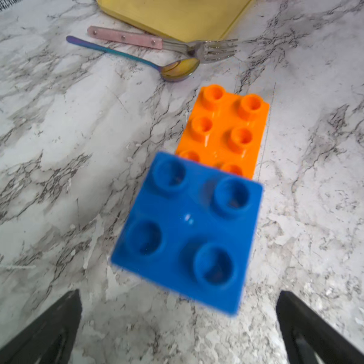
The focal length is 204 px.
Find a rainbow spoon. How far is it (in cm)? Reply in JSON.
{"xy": [129, 56], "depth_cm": 26.4}
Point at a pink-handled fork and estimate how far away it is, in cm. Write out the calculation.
Position in the image: (126, 37)
Edge pixels: (111, 41), (234, 52)
Apparent size = √((234 − 111)² + (52 − 41)²) = 123 px
Actual size ≈ 16.7 cm
Depth = focal length × actual size ÷ apparent size = 204 × 16.7 ÷ 123 = 27.7 cm
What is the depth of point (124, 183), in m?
0.205
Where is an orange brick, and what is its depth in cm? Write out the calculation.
Position in the image: (224, 125)
Edge pixels: (189, 116), (262, 140)
Apparent size = √((262 − 189)² + (140 − 116)²) = 77 px
Actual size ≈ 2.9 cm
Depth = focal length × actual size ÷ apparent size = 204 × 2.9 ÷ 77 = 7.7 cm
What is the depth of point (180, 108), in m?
0.237
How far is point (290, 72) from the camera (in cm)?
25.4
